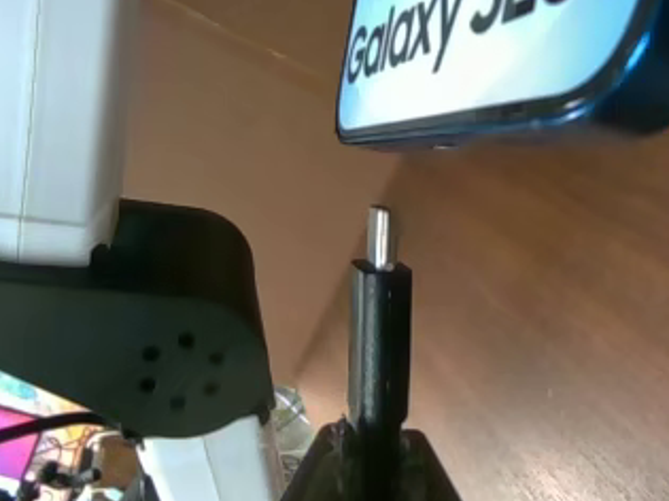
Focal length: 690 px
Distance, the spot at (525,474) to the spot at (519,139)? [mm] No need to be exact.
Answer:
471 millimeters
Estimate the distance from the camera to the spot at (525,474). [mm] No need to be exact.
Answer:
483 millimeters
How far off is the spot at (202,109) from the spot at (215,219)? [mm] No need to be exact.
Answer:
571 millimeters
Where along the depth axis is the spot at (640,291), counting from the camera? [mm] No need to be exact.
Answer:
443 millimeters
Q: distance between the spot at (640,291) and the spot at (209,98)? [mm] No need to be exact.
Answer:
581 millimeters
